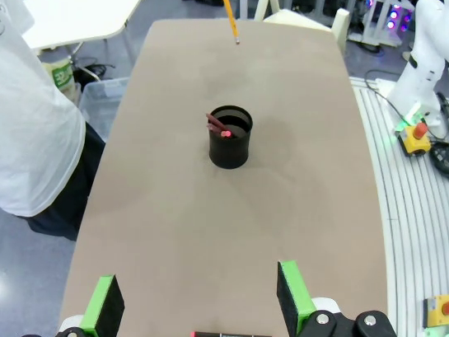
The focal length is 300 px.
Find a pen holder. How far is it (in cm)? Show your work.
Pixel: (229, 151)
Edge pixels: (230, 105), (230, 169)
Size in the image = 169 − 105 = 64 px
Actual size ≈ 12.5 cm
Distance from the camera = focal length × actual size / size in the image = 300 × 12.5 / 64 = 58.6 cm
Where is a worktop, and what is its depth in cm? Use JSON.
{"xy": [259, 236], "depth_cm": 53.0}
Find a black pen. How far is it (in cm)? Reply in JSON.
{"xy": [231, 336], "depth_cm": 44.3}
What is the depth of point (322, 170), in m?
0.583
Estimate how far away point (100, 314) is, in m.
0.116
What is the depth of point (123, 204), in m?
0.577
